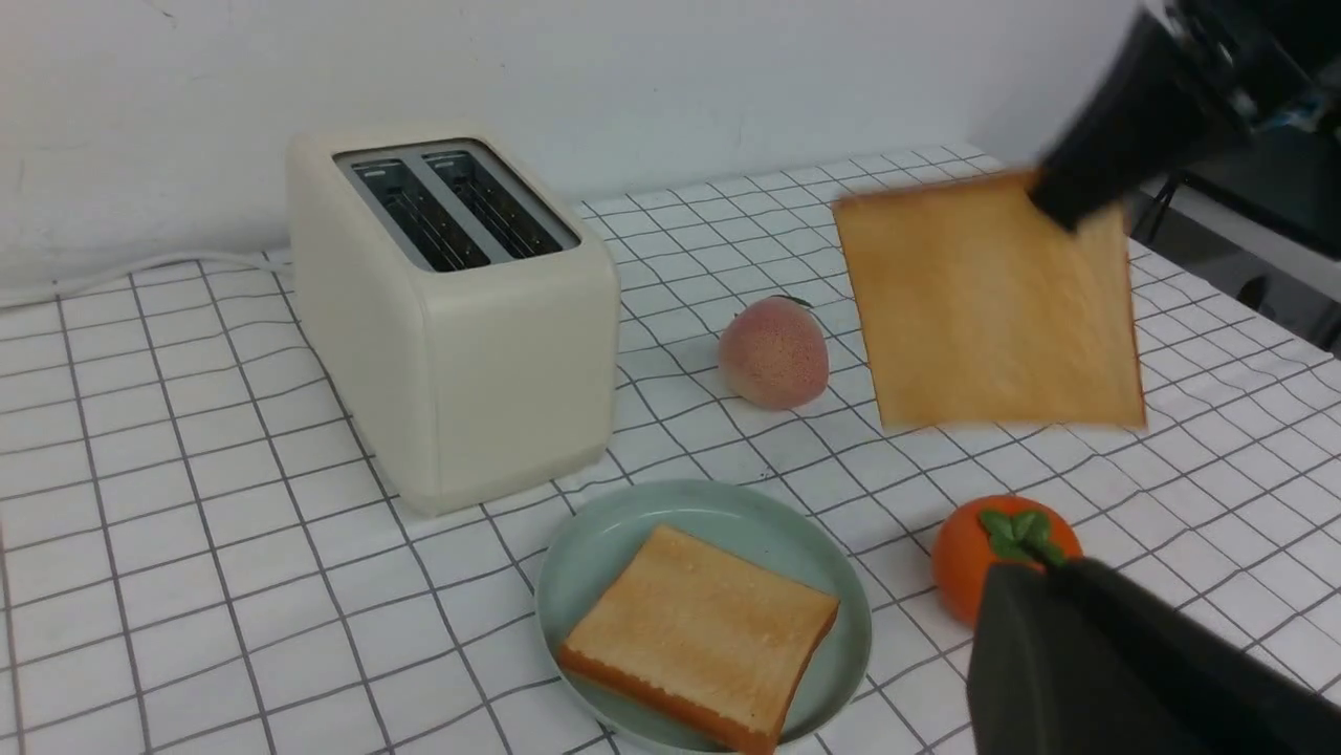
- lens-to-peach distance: 64.0 cm
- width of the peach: 7.5 cm
